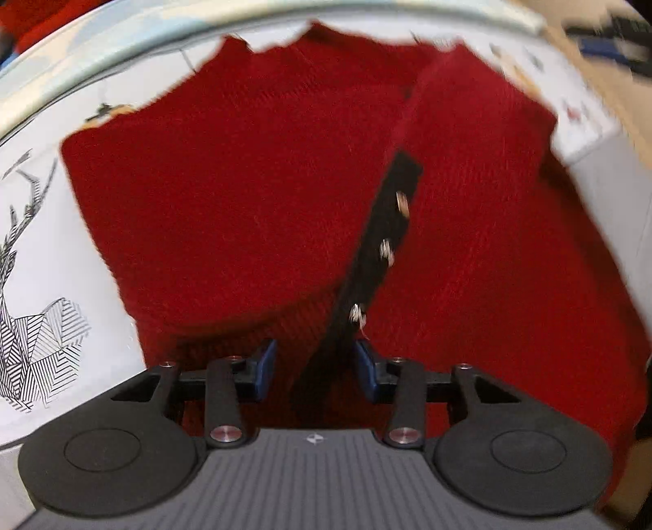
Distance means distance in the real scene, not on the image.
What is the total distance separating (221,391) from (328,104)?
0.763ft

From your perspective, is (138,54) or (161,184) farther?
(138,54)

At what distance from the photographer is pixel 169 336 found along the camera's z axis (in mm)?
147

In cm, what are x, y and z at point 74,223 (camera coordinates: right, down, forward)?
(-19.7, -4.1, 18.8)

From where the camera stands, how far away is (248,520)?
0.04m

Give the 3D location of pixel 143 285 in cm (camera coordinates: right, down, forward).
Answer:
(-10.1, 0.7, 15.7)

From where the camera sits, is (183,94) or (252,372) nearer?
(252,372)

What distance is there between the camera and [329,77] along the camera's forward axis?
0.25 metres

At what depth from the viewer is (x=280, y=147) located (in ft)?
0.69

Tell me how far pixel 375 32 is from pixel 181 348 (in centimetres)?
44.1

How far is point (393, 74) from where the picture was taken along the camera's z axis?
10.59 inches

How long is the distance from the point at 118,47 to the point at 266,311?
387mm

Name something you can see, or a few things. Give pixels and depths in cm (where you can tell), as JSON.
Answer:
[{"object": "black snap-button strip", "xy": [382, 253]}, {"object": "small red knit garment", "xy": [252, 195], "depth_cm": 19.1}, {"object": "white printed sheet", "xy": [36, 228]}]

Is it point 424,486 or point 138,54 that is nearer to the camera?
point 424,486

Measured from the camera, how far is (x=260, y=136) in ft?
0.69

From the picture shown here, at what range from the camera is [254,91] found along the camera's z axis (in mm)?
227

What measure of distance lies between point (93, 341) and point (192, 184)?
0.13m

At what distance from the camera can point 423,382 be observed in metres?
0.09
